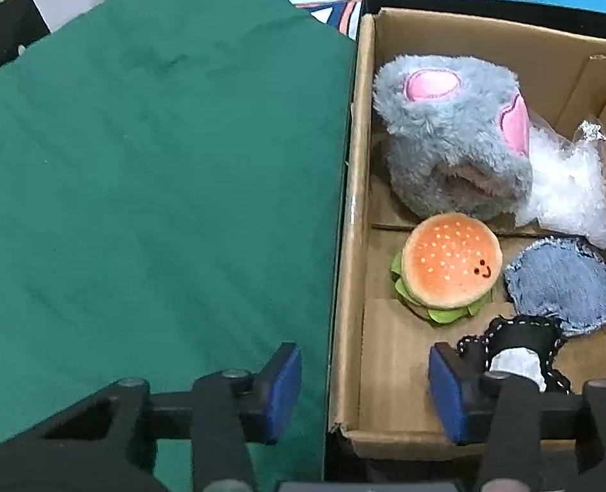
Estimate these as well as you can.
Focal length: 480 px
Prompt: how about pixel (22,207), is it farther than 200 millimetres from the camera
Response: yes

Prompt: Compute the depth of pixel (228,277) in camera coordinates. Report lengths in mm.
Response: approximately 285 millimetres

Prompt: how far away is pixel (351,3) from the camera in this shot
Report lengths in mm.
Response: approximately 379 millimetres

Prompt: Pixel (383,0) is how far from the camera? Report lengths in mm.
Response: approximately 340 millimetres

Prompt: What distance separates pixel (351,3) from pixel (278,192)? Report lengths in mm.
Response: approximately 200 millimetres

